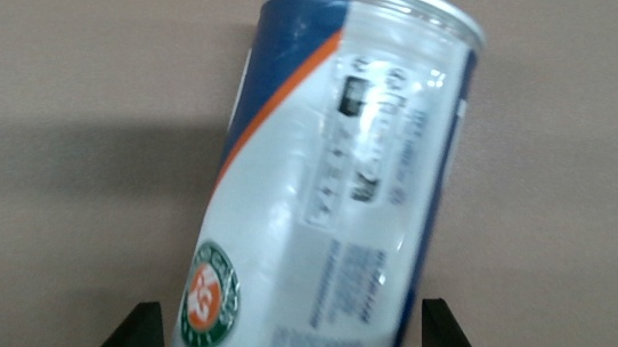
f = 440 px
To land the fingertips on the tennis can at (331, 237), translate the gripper 13 mm right, 41 mm up and 43 mm back.
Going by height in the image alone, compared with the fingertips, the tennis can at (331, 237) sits higher.
